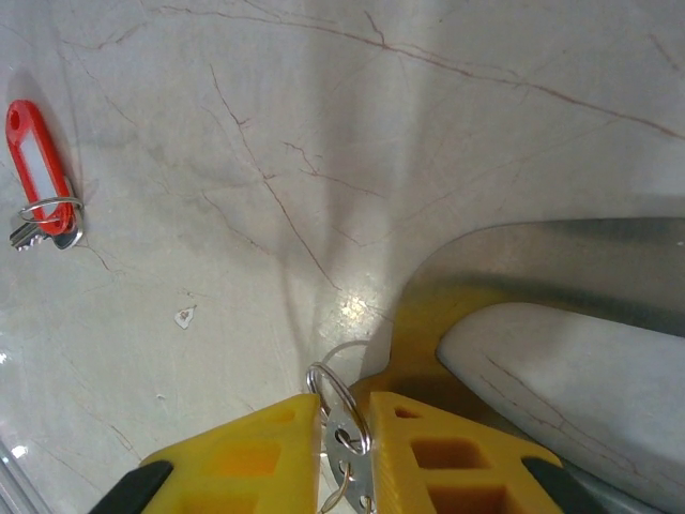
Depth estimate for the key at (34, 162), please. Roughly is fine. About 14 centimeters.
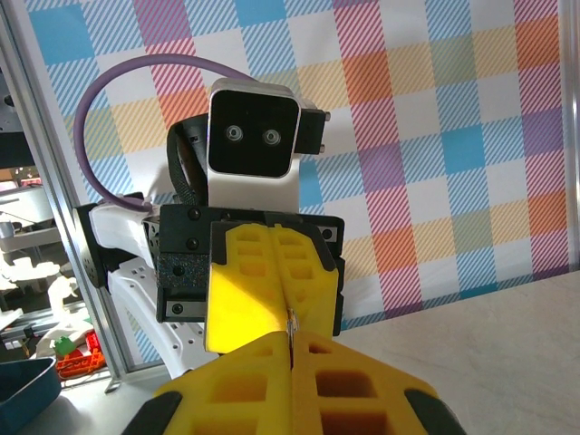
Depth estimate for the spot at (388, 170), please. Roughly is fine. About 71 centimeters.
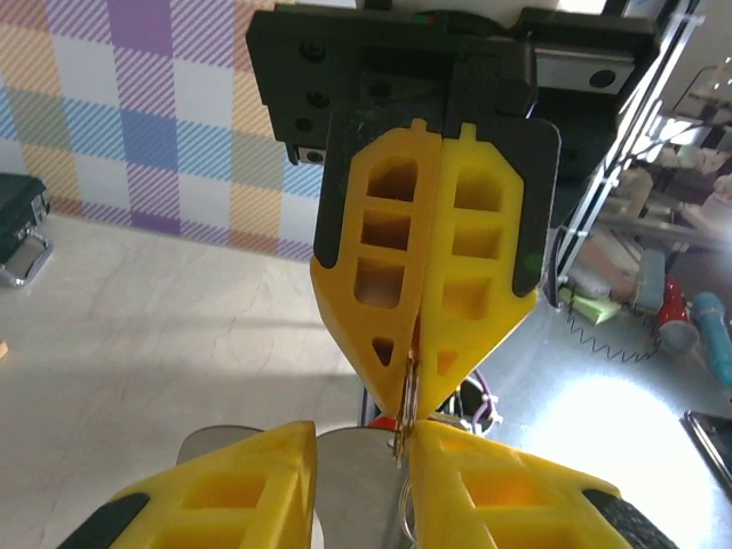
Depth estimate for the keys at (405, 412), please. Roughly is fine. About 10 centimeters.
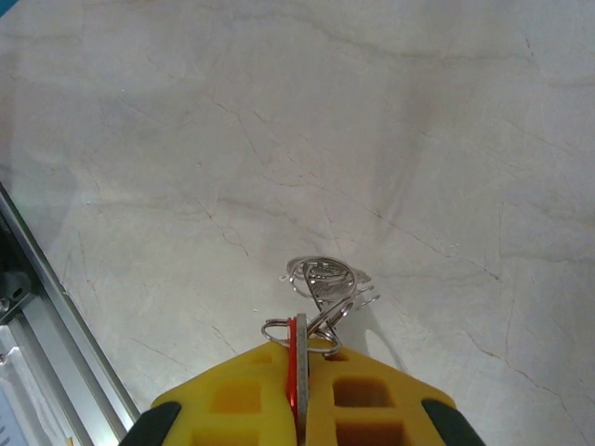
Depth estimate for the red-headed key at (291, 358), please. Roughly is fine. About 8 centimeters.
